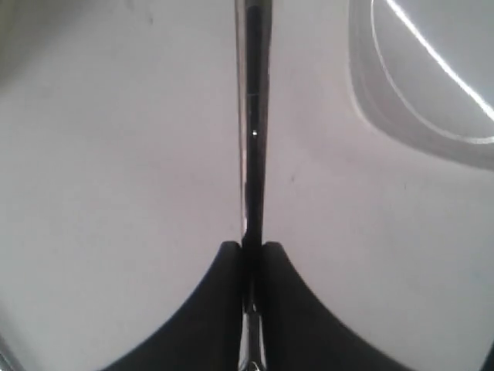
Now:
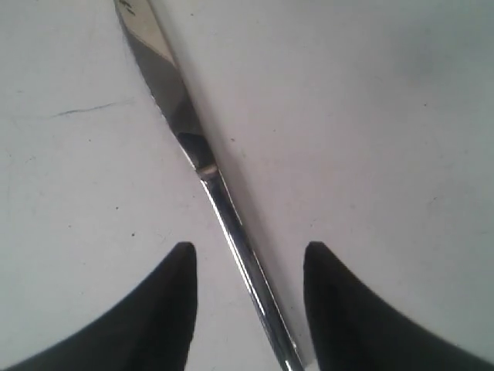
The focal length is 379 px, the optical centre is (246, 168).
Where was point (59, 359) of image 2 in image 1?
on the gripper
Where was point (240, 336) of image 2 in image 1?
out of view
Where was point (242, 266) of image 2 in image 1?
out of view
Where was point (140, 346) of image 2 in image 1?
on the gripper
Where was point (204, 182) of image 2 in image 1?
out of view
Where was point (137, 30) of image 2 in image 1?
out of view
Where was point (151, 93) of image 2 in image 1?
out of view
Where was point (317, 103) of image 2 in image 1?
[67, 242]
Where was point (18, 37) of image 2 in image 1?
out of view
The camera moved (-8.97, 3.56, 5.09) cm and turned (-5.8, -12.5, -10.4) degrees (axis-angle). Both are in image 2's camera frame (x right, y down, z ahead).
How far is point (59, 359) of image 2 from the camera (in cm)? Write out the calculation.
Same point in image 1: it moves with the camera, so can't triangulate
Estimated depth ≈ 6.1 cm
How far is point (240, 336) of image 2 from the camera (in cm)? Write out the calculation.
Same point in image 1: out of view, so can't triangulate
Estimated depth ≈ 18.4 cm
